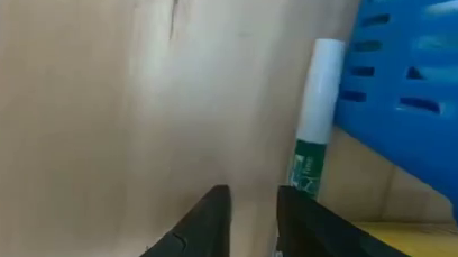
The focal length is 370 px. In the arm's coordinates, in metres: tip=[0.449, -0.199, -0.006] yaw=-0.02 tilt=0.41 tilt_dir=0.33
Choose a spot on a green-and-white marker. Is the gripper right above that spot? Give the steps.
Green-and-white marker: at (305, 174)
Going straight down, the gripper lands at: (249, 194)
Gap right in the image ≈ 0.015 m
Gap up in the image ≈ 0.006 m
Image right, in the arm's axes = (cos(yaw), sin(yaw)) = (cos(-0.02), sin(-0.02)) = (1.000, -0.020)
Image up, in the arm's axes = (-sin(yaw), cos(yaw)) = (0.020, 1.000)
Move = gap right × image right + gap up × image up = 0.015 × (1.000, -0.020) + 0.006 × (0.020, 1.000) = (0.015, 0.006) m
New position = tip + move = (0.449, -0.199) + (0.015, 0.006) = (0.464, -0.193) m
Length of the move = √(0.015² + 0.006²) = 0.016 m
Lined up (within 0.02 m)? 0.016 < 0.02, so yes
